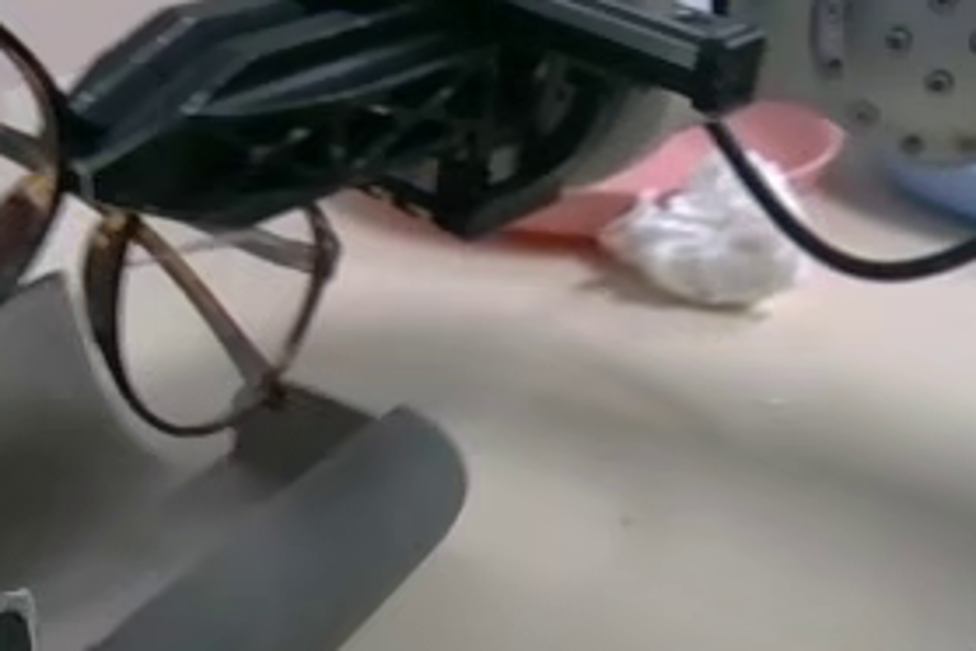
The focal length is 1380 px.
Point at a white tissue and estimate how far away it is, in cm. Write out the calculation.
Location: (704, 246)
Edge pixels: (657, 196), (748, 307)
Size in the image = √((748 − 657)² + (307 − 196)²) = 144 px
Real size ≈ 4.6 cm
Distance = focal length × real size ÷ size in the image = 1380 × 4.6 ÷ 144 = 44.1 cm
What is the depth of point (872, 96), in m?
0.284
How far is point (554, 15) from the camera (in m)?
0.224
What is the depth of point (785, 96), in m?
0.296
